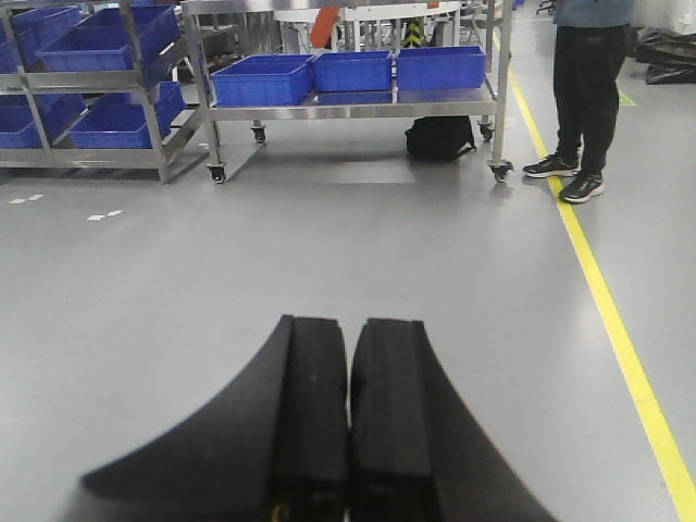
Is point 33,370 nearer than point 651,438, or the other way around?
point 651,438

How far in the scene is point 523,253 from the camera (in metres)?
1.911

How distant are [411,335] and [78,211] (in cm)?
266.3

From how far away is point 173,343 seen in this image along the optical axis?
1578 millimetres

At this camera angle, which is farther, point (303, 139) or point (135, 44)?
point (303, 139)

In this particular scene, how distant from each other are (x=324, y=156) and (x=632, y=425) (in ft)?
6.815

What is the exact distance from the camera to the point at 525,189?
2412mm

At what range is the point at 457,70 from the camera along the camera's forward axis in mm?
2644

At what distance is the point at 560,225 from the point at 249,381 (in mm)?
2195

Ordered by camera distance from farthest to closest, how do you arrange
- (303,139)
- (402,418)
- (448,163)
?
(303,139), (448,163), (402,418)

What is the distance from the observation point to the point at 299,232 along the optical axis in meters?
2.168

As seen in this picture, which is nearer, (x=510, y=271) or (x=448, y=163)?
(x=510, y=271)

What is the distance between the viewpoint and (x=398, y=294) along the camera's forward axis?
1734mm

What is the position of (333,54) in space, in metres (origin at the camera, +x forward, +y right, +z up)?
(2.867, 0.002, 0.966)

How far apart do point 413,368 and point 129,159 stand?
283.3 centimetres

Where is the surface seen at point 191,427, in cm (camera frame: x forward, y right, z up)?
(7.8, -2.0, -2.8)

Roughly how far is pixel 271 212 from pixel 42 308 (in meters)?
0.951

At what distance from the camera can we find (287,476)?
74 mm

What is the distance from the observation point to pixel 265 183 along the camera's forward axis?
104.79 inches

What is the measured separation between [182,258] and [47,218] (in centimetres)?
83.5

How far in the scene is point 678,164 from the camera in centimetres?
257.4

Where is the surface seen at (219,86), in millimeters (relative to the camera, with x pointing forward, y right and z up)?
(2591, -547, 720)

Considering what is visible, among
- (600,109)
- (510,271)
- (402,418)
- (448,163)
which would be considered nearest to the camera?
(402,418)
